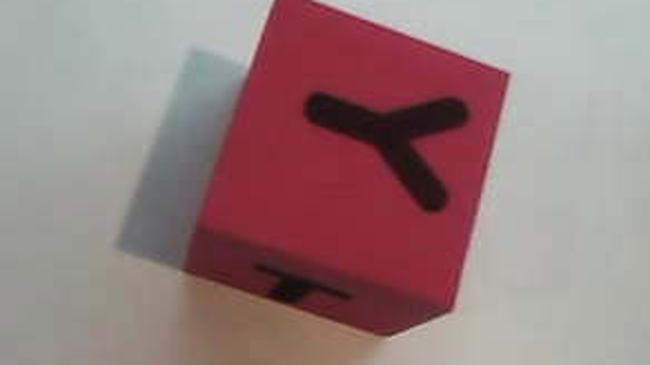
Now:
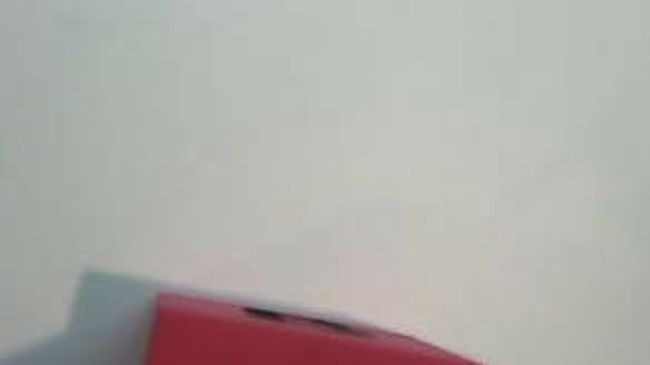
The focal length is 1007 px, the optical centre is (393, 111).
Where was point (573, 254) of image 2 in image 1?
[567, 105]
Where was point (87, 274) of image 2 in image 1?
[190, 58]
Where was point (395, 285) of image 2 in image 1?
hidden
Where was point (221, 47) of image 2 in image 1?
out of view
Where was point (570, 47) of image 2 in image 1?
out of view
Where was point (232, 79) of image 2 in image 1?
out of view
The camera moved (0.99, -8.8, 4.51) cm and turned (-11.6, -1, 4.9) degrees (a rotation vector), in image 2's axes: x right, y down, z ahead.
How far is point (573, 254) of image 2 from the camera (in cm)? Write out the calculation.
Match in image 1: (567, 105)
Lens distortion: small
Corrected for the turn = (567, 105) rotated by (11.6, 1, -4.9) degrees = (579, -118)
Disparity in y = -118 - 254 = -372 px
Pixels from centre = -118 - 111 = -229 px
Depth = (focal length * move down - pixels from centre * move ahead) / disparity = (1007 * (-8.8) - (-229) * 4.51) / (-372) = (-8861.6 - (-1032.79)) / (-372) = -7828.81 / (-372) = 21.0 cm
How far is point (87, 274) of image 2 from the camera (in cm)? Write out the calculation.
Match in image 1: (190, 58)
Lens distortion: small
Corrected for the turn = (190, 58) rotated by (11.6, 1, -4.9) degrees = (190, -133)
Disparity in y = -133 - 274 = -407 px
Pixels from centre = -133 - 111 = -244 px
Depth = (focal length * move down - pixels from centre * move ahead) / disparity = (1007 * (-8.8) - (-244) * 4.51) / (-407) = (-8861.6 - (-1100.44)) / (-407) = -7761.16 / (-407) = 19.1 cm
